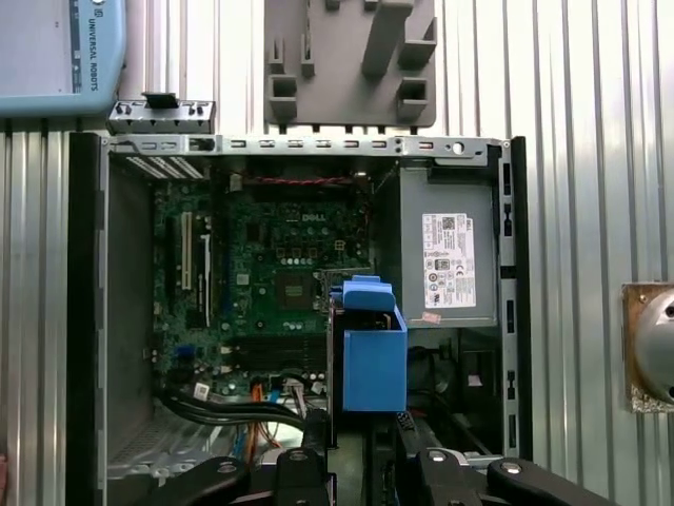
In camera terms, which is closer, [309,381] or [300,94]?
[309,381]

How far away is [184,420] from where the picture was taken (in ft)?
1.466

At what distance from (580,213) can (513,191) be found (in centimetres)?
23.7

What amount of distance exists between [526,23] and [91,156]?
1.712ft

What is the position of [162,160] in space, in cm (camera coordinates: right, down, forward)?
(-16.3, -9.0, 38.6)

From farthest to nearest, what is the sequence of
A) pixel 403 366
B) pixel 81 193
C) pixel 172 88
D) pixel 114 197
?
pixel 172 88
pixel 114 197
pixel 81 193
pixel 403 366

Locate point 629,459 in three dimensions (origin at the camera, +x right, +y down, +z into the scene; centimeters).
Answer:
(36.0, 24.8, 50.8)

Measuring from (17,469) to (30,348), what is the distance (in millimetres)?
137

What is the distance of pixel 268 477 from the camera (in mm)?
109

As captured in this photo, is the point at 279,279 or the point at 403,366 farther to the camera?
the point at 279,279

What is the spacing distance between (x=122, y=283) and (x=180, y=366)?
13.2 cm

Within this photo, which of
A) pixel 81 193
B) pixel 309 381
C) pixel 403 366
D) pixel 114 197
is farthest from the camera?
pixel 309 381

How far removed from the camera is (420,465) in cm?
10.8

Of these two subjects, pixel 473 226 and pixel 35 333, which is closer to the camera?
pixel 473 226

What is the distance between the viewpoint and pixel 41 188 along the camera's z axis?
48.0cm

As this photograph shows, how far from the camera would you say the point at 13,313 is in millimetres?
473

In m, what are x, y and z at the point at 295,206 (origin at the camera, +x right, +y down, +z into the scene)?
(-0.047, -0.058, 0.472)

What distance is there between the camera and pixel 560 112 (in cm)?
51.8

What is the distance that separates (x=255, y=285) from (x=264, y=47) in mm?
282

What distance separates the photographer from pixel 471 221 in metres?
0.346

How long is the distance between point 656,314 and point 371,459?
50.6cm

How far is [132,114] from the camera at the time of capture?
1.178ft

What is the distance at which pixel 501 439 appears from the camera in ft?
1.104
